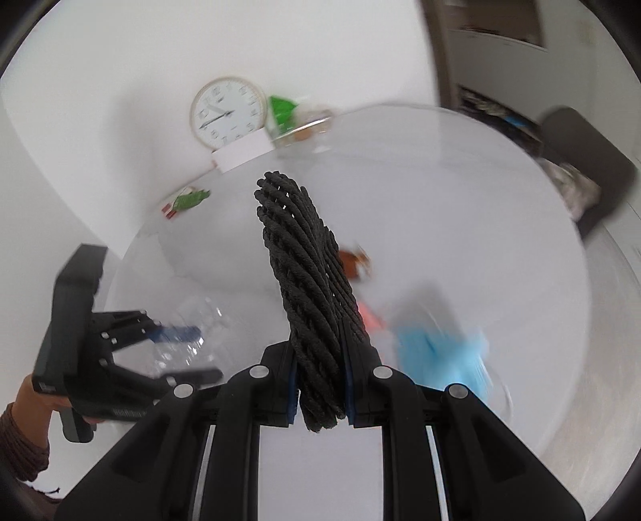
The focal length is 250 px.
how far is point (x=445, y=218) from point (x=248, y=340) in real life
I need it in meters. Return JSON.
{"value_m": 0.376}
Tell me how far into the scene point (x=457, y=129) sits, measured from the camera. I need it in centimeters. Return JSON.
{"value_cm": 51.7}
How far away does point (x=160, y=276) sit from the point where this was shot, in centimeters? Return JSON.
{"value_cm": 54.6}
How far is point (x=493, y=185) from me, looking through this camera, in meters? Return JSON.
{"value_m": 0.376}
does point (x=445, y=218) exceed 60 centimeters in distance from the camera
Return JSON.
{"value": false}
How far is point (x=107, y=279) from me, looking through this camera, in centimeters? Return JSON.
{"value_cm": 85.4}
